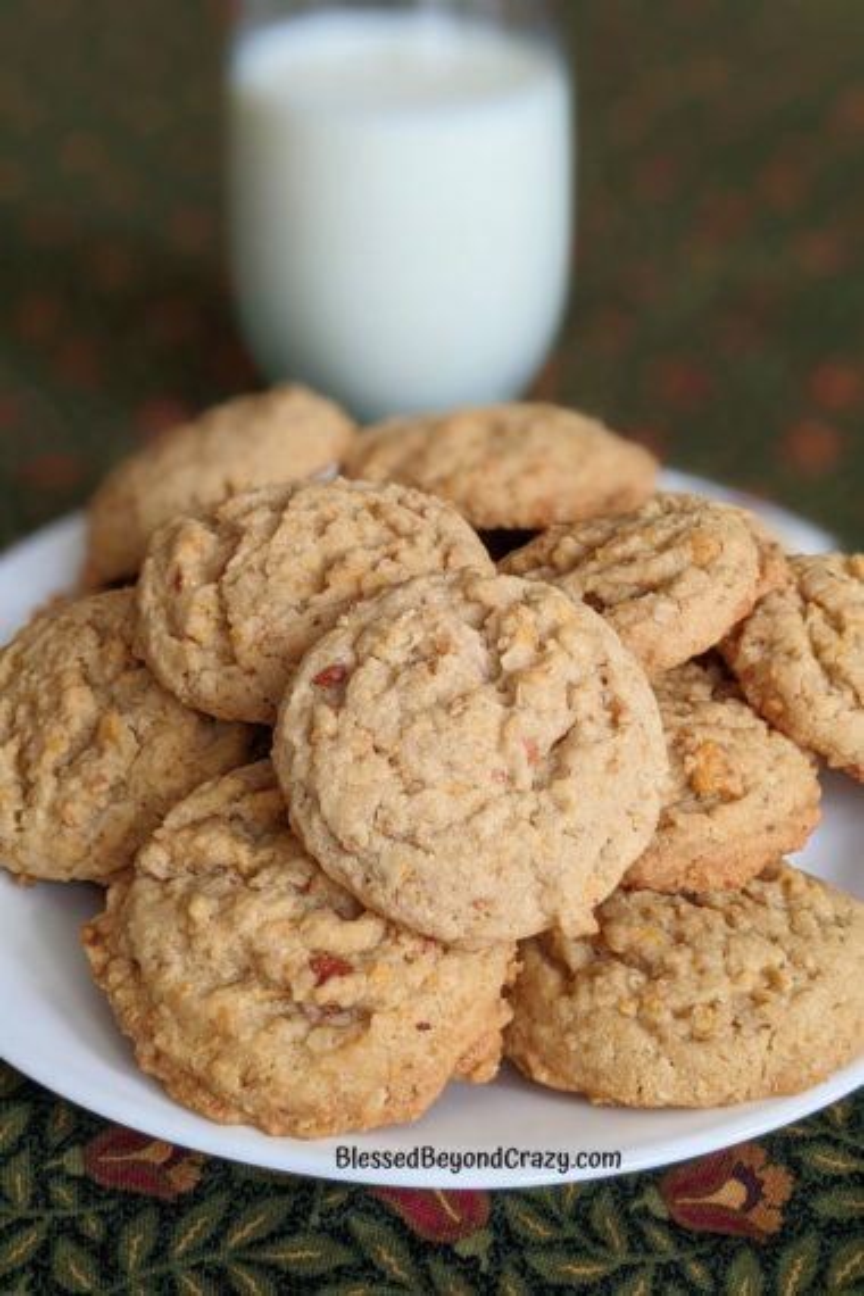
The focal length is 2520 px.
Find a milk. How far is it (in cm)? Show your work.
Position in the image: (399, 203)
Endpoints: (371, 12), (430, 408)
Span in the image = √((430 - 371)² + (408 - 12)²) = 400 px
Actual span ≈ 9.0 cm
Distance = focal length · actual span / span in the image = 2520 · 9.0 / 400 = 56.7 cm
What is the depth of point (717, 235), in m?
0.69
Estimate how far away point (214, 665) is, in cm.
39.9
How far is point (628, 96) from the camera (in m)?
0.75
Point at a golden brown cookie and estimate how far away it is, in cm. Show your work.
Position in the image: (285, 976)
Endpoints: (117, 881), (480, 1081)
Span in the image = √((480 - 117)² + (1081 - 881)²) = 414 px
Actual span ≈ 6.2 cm
Distance = focal length · actual span / span in the image = 2520 · 6.2 / 414 = 37.7 cm
